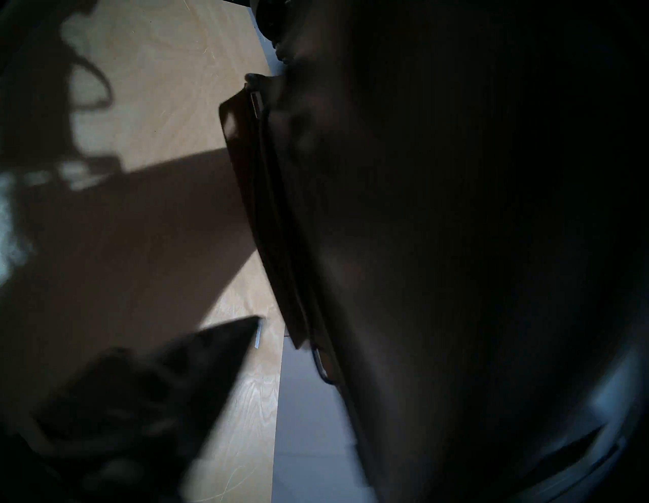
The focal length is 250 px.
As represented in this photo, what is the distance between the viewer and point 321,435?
53.99 inches

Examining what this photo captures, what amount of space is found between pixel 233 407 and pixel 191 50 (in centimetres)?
49.6

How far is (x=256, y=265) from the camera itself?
42.3 cm

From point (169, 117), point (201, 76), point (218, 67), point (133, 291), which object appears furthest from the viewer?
point (218, 67)

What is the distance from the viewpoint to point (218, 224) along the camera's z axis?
33.1 centimetres

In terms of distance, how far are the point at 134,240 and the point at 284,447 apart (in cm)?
167.9

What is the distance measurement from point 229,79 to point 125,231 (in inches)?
14.60

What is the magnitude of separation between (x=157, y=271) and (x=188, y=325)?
68 millimetres

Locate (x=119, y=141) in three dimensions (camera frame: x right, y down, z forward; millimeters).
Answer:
(-180, -97, 190)

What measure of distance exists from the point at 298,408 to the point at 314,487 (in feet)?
1.598

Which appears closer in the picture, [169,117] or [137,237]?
[137,237]

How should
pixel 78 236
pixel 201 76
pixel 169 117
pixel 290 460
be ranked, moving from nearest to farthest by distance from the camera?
1. pixel 78 236
2. pixel 169 117
3. pixel 201 76
4. pixel 290 460

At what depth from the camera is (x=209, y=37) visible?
0.354 meters

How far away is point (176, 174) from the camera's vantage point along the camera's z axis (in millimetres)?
263

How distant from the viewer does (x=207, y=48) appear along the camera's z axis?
34.7 centimetres

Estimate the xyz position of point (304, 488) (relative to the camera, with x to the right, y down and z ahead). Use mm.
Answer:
(-89, 1251, 1093)

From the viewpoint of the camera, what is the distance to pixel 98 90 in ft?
0.535

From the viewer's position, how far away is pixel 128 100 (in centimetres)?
19.9

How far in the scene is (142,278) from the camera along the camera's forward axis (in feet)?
0.666

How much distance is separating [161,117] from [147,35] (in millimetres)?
108

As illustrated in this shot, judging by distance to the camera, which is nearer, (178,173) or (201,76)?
(178,173)

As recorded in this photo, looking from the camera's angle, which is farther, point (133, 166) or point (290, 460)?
point (290, 460)

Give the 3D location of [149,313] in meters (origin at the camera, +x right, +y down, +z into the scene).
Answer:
(-0.152, 0.057, 0.203)
